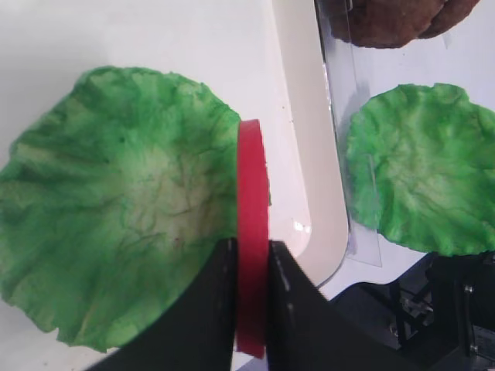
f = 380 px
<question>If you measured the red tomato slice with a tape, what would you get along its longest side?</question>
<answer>Roughly 70 mm</answer>
